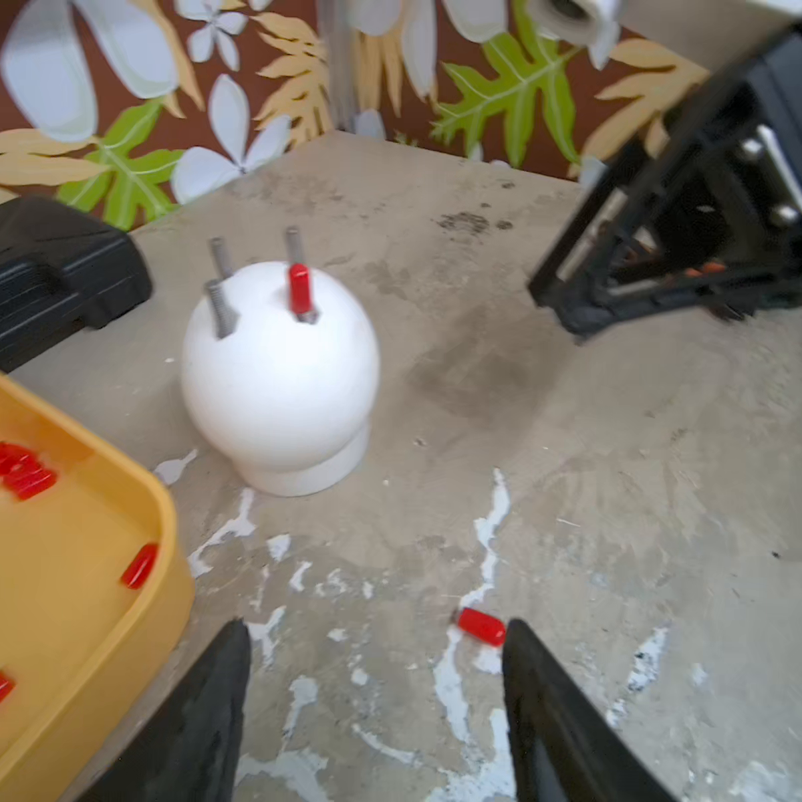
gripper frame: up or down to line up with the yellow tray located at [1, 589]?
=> down
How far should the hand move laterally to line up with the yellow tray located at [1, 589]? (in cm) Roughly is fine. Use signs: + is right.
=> -21
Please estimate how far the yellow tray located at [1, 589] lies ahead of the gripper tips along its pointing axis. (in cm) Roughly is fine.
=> 12
